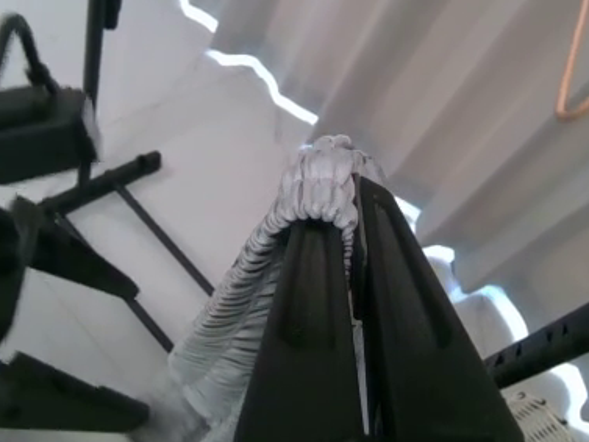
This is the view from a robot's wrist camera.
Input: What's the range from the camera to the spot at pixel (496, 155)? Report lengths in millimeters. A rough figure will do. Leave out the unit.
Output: 1109
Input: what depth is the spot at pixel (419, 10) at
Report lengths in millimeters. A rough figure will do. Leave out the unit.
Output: 1090
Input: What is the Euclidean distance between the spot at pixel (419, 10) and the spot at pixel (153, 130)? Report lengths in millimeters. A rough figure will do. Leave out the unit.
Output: 695
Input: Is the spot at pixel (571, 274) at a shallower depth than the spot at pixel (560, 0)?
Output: No.
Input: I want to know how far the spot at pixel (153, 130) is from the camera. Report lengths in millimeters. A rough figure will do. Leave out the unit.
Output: 1262
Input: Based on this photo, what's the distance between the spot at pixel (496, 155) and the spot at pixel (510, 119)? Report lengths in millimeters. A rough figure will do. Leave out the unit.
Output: 84
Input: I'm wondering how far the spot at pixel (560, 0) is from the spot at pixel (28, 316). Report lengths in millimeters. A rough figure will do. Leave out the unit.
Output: 1139
